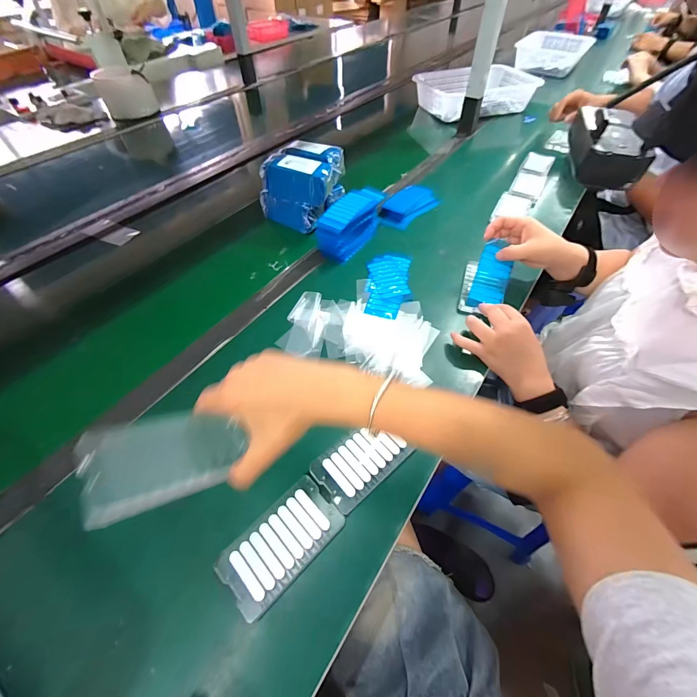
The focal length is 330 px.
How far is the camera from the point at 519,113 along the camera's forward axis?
41.39 inches

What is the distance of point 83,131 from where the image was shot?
107.7 centimetres

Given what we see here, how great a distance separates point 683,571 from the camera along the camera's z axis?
0.192m

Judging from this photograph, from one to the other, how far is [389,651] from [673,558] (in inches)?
14.43

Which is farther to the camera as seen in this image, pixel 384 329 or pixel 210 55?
pixel 210 55

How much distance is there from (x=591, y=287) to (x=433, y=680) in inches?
24.25

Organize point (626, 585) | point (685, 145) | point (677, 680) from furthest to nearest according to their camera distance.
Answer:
point (685, 145)
point (626, 585)
point (677, 680)

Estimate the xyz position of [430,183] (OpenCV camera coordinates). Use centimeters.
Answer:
(19.8, -39.7, 78.5)

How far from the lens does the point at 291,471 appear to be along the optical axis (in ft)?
1.234

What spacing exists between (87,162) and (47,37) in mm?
1026

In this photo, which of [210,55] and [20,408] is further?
[210,55]

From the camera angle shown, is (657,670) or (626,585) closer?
(657,670)

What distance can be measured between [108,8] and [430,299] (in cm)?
228.4

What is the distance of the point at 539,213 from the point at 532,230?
11.19 inches

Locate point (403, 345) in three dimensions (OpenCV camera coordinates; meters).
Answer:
(0.084, -0.005, 0.499)

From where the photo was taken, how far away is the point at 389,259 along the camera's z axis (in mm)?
623

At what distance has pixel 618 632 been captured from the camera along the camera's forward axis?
0.556 feet

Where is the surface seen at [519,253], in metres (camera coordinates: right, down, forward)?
(0.271, -0.151, 0.514)

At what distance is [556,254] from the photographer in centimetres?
50.0

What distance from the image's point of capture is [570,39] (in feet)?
4.522

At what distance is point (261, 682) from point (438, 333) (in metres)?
0.444

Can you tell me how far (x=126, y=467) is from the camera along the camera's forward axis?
24.8 cm

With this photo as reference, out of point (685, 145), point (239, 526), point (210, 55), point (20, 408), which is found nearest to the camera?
point (685, 145)
